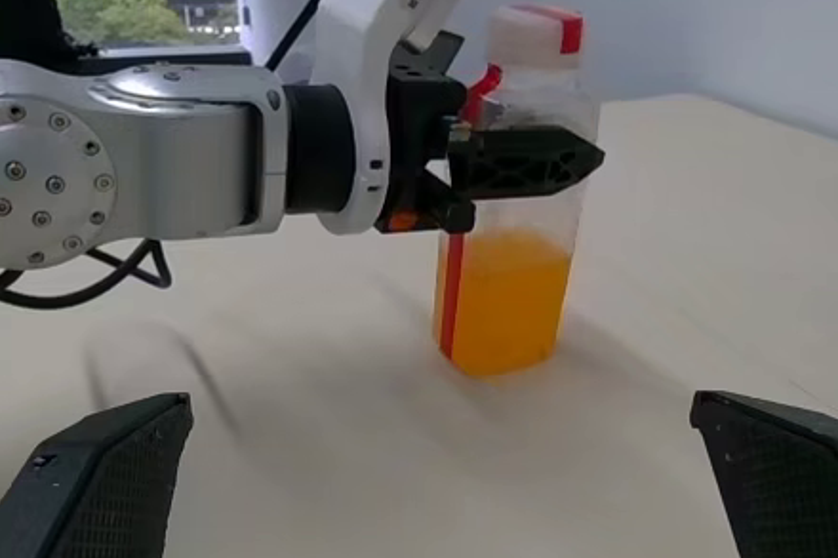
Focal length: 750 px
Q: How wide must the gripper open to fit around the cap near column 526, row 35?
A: approx. 23 mm
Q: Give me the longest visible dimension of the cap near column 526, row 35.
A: approx. 37 mm
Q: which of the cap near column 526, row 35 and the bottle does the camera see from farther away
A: the bottle
